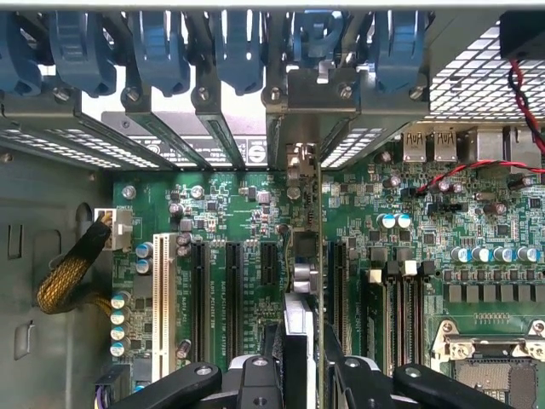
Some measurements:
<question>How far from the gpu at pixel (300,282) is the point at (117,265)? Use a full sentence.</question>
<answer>The distance separating the point at (117,265) and the gpu at pixel (300,282) is roughly 12.2 cm.</answer>
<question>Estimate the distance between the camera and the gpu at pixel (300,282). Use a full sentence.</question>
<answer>In camera coordinates, the gpu at pixel (300,282) has a depth of 14.4 cm.</answer>
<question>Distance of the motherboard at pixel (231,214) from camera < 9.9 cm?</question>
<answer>no</answer>
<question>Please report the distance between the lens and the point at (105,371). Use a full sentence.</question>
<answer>Measured from the camera, the point at (105,371) is 19.7 cm away.</answer>
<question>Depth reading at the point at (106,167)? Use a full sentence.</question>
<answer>The distance between the lens and the point at (106,167) is 19.0 cm.</answer>
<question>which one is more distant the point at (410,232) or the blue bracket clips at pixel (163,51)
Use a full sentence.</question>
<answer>Ranking the point at (410,232) and the blue bracket clips at pixel (163,51) by depth, the farther comes out as the point at (410,232).</answer>
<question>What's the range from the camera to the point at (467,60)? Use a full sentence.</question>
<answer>The range from the camera to the point at (467,60) is 10.8 cm.</answer>
